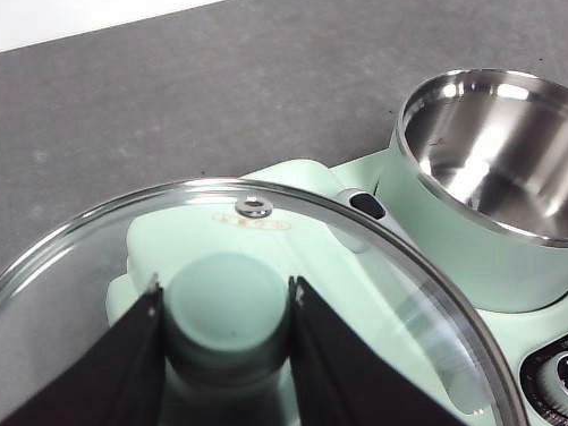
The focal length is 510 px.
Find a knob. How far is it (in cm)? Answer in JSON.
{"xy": [560, 375], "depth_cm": 30.6}
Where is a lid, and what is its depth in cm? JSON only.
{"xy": [220, 241], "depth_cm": 17.9}
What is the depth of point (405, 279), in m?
0.17
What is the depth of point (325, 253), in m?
0.18
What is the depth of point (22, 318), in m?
0.16
